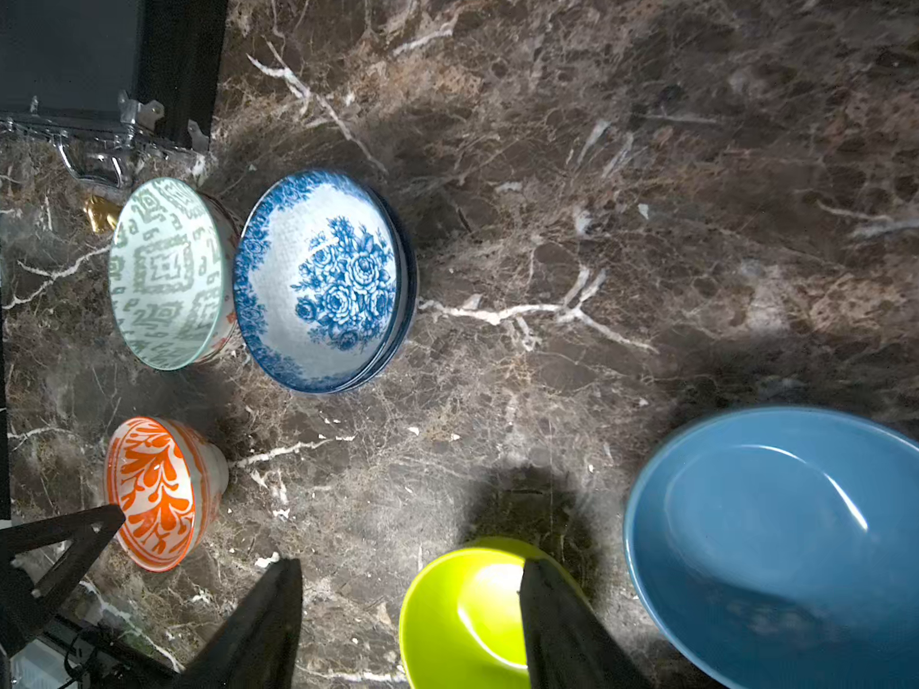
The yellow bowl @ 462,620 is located 19 cm from the end effector's fingertips.
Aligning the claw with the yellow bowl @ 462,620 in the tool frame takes 3 cm to the right and 16 cm down.
